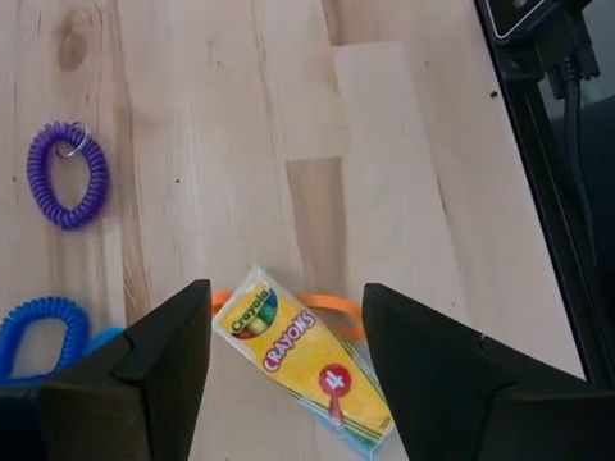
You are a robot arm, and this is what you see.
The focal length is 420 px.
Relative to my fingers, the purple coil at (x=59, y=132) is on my left.
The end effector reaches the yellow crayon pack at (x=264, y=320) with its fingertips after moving zero centimetres left, five centimetres down and eight centimetres forward.
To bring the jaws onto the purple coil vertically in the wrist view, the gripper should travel three centimetres up.
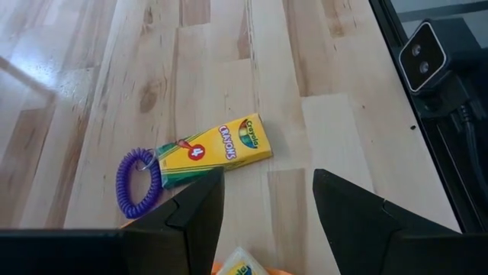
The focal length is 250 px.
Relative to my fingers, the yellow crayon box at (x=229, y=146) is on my left.
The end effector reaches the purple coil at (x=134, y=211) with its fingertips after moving ten centimetres left, seven centimetres down and seven centimetres forward.
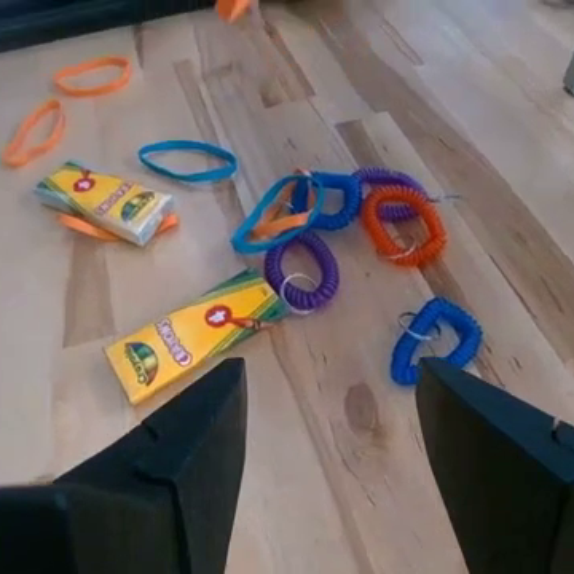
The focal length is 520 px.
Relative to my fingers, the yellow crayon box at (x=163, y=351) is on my left.
